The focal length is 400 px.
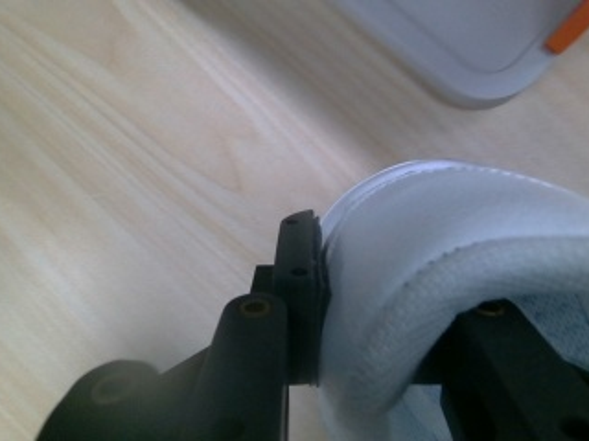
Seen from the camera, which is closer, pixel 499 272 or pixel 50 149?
pixel 499 272

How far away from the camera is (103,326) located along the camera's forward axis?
0.183 m

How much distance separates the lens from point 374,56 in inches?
6.30

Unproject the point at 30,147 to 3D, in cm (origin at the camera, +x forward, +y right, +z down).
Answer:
(18.8, -12.1, -3.3)

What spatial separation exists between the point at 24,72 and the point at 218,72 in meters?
0.093

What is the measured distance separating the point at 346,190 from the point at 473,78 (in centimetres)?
6.3

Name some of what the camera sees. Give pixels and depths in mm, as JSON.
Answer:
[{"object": "white padded collar", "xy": [473, 274], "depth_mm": 71}]

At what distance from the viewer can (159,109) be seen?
176 millimetres

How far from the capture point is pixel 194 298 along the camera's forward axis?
0.176 metres

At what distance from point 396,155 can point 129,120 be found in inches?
4.59

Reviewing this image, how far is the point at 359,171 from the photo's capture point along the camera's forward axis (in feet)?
0.532

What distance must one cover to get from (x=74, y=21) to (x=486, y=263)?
0.654 ft

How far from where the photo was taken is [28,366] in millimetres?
190

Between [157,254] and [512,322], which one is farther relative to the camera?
[157,254]

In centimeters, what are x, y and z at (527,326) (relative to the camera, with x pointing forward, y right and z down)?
(6.3, 3.8, 1.7)

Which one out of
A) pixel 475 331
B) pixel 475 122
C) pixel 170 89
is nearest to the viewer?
pixel 475 331

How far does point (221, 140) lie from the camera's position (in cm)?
17.2

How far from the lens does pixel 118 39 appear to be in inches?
7.04
